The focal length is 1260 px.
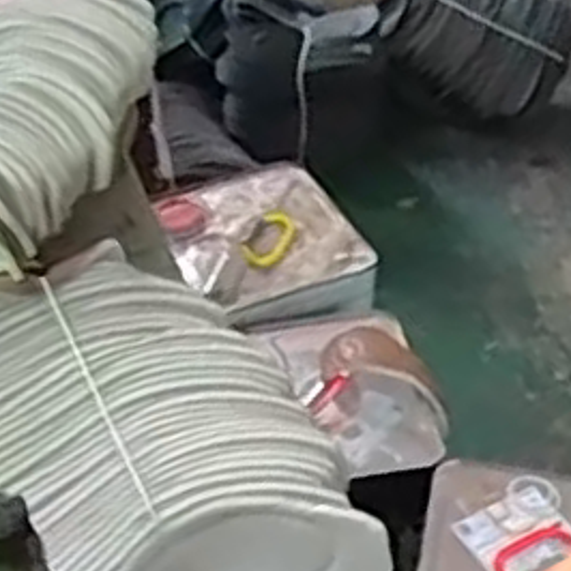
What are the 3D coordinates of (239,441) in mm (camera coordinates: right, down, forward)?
(-26, 88, 704)

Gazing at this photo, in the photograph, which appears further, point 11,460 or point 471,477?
point 471,477

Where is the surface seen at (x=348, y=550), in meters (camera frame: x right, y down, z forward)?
(0.034, 0.143, 0.671)

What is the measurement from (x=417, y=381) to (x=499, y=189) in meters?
0.87

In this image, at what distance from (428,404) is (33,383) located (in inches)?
25.30

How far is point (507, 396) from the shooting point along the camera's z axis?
5.894 feet

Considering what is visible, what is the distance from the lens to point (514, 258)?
2059mm

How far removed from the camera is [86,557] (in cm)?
65.5

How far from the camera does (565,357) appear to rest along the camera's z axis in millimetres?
1860

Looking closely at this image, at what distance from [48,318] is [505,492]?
0.58 meters

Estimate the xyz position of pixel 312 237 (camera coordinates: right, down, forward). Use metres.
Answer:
(0.032, -0.058, 1.537)

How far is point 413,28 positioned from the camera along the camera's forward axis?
2.13 m

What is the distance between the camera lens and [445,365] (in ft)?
5.93

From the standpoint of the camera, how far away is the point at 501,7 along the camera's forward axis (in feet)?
7.11

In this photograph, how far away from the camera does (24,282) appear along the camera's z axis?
0.81m

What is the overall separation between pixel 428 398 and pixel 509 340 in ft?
1.89

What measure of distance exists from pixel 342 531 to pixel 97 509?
0.443ft

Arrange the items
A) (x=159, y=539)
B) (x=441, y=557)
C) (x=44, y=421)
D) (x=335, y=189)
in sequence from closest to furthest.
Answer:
(x=159, y=539) → (x=44, y=421) → (x=441, y=557) → (x=335, y=189)

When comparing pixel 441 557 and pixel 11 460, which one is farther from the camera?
pixel 441 557

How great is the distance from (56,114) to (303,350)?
0.55 metres

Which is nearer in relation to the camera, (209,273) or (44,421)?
(44,421)

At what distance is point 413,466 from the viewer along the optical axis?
128.4 centimetres

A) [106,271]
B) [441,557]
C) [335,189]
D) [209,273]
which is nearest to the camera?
[106,271]
